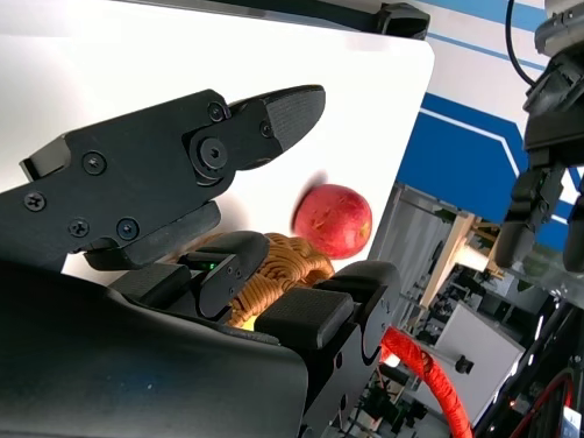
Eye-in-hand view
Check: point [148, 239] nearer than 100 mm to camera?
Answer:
Yes.
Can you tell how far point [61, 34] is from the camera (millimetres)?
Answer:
184 mm.
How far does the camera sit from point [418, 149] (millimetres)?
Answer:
1576 mm.
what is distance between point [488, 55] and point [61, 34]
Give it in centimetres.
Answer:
133.2 cm.
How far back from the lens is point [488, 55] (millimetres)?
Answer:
1286 mm.
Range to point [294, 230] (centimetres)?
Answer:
46.7 cm.
